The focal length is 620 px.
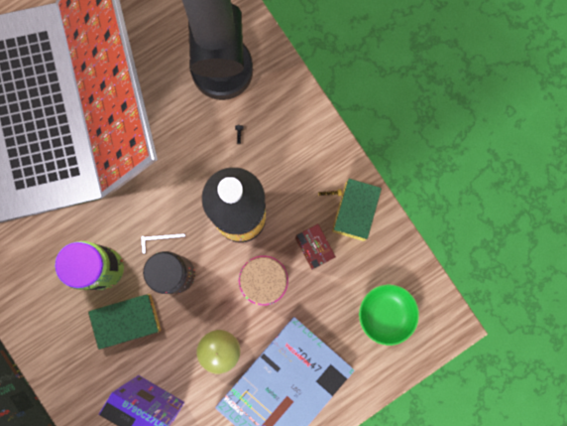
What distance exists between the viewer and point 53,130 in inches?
42.80

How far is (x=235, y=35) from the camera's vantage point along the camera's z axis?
3.154 ft

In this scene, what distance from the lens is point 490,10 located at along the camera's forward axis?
1931 millimetres

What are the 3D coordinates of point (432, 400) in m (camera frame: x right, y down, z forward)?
(0.440, 0.553, 1.778)

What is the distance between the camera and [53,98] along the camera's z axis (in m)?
1.09

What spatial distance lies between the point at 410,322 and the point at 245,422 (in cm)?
33.1

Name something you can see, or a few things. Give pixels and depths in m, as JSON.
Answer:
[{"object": "box", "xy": [314, 246], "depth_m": 1.024}, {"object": "jar", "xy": [263, 280], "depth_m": 0.935}, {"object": "book", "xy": [284, 389], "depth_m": 1.032}, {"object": "sponge", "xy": [124, 321], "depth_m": 1.032}]

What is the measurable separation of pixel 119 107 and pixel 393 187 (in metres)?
1.06

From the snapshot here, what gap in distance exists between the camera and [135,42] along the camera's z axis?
3.687 ft

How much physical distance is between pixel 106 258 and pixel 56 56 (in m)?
0.39

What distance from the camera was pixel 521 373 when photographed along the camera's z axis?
1.79m

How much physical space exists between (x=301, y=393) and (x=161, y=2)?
735mm

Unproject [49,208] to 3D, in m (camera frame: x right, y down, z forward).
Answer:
(-0.402, -0.008, 1.071)

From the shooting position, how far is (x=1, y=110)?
1089 millimetres

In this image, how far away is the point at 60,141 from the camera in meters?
1.08
